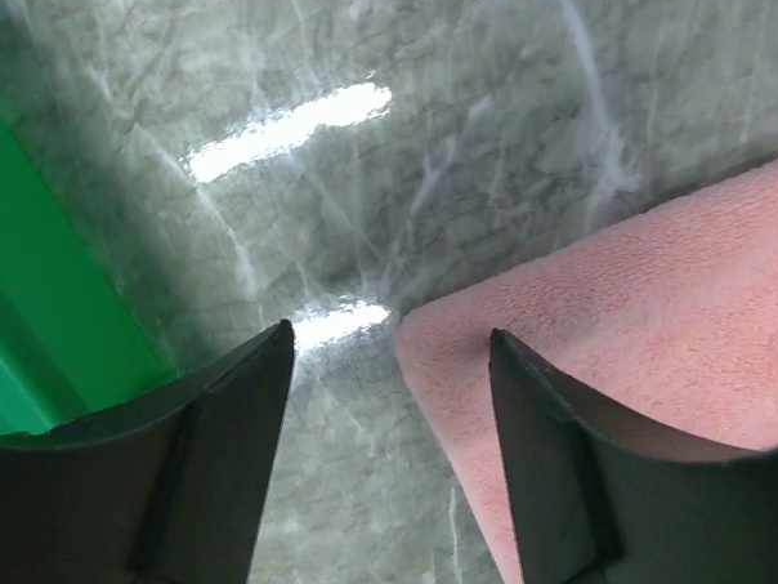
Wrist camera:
What left-right shift would put the TCP in line with the pink towel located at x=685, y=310? Round it. -> Right 4 in.
With respect to the gripper, is the green tray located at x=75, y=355 located on the left or on the right? -> Left.
